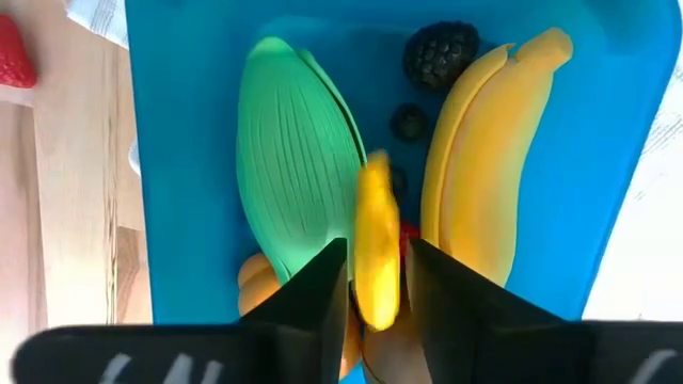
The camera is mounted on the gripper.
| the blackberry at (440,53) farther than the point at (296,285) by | 0.049 m |
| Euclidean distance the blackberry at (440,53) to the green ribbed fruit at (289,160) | 0.065 m |
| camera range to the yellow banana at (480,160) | 0.119 m |
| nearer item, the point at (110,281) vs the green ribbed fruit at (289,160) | The green ribbed fruit at (289,160) |
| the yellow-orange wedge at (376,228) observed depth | 0.103 m |
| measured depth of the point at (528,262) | 0.161 m |
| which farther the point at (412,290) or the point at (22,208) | The point at (22,208) |
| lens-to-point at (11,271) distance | 0.207 m |
